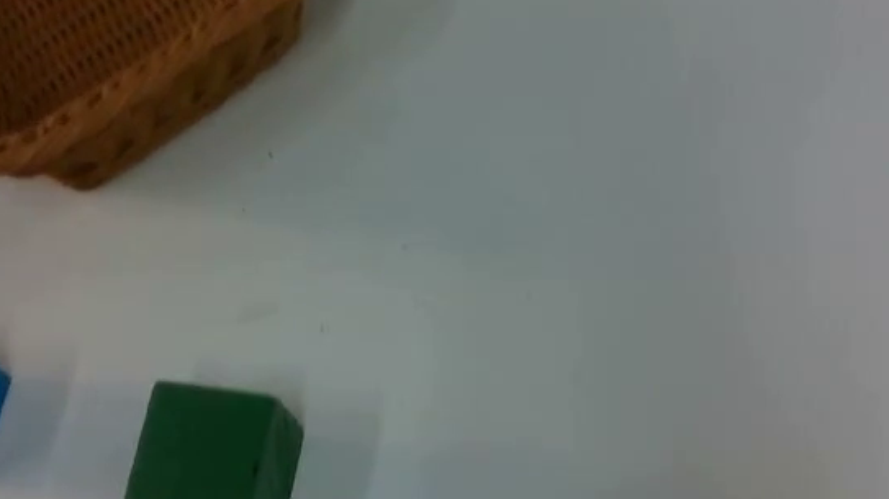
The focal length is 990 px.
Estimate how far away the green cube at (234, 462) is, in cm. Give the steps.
Real size ≈ 6.2 cm
Edges: (139, 443), (293, 474)
Apparent size = √((293 − 139)² + (474 − 443)²) = 157 px
Distance = focal length × real size ÷ apparent size = 990 × 6.2 ÷ 157 = 39.1 cm
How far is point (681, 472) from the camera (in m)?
0.394
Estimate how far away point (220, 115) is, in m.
0.480
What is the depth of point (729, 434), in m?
0.396
